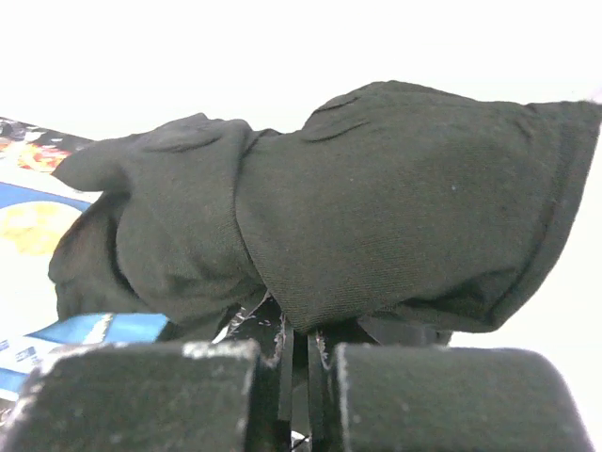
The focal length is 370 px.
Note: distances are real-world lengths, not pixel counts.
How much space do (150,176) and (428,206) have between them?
0.307 ft

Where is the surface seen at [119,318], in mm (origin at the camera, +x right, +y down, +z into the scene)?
(-283, 136, 560)

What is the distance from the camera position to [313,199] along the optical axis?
0.107 m

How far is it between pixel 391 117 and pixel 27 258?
658 mm

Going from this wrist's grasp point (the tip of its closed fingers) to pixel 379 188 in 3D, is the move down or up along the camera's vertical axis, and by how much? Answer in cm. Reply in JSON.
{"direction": "up", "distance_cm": 3.1}

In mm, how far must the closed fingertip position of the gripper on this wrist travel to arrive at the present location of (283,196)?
49

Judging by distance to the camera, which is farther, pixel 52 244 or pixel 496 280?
pixel 52 244

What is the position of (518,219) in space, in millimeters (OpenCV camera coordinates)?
(67, -3, 114)

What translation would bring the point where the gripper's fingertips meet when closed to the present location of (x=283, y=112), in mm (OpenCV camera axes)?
(-28, -185, 369)

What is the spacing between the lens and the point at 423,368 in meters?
0.033

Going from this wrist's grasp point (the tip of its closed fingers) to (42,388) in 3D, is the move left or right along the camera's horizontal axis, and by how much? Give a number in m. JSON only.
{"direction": "left", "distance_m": 0.021}

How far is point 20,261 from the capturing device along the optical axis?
57.5 cm

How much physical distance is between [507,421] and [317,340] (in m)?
0.054

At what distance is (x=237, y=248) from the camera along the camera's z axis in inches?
4.28

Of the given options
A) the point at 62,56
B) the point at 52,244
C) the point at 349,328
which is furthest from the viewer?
the point at 52,244

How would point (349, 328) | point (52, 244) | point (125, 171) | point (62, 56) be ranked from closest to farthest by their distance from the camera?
point (349, 328), point (125, 171), point (62, 56), point (52, 244)

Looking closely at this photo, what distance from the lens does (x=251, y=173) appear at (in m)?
0.120

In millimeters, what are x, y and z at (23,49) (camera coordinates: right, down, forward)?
(-409, -262, 530)

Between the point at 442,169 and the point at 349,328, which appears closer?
the point at 349,328

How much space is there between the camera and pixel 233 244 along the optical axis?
4.30 inches

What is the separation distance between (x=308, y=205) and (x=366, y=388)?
78 mm

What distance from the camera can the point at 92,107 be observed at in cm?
61.6

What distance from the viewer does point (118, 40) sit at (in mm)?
473

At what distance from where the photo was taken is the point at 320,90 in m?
0.465

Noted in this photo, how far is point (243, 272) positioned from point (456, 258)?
6.5 centimetres

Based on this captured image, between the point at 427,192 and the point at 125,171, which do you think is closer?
the point at 427,192

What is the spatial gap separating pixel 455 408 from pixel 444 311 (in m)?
0.100
